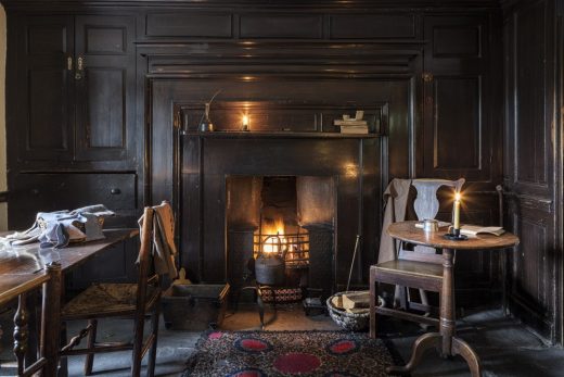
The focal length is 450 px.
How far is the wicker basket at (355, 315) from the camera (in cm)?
306.6
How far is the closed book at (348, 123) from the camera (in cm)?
353.5
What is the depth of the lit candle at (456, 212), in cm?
246.1
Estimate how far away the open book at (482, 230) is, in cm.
257.6
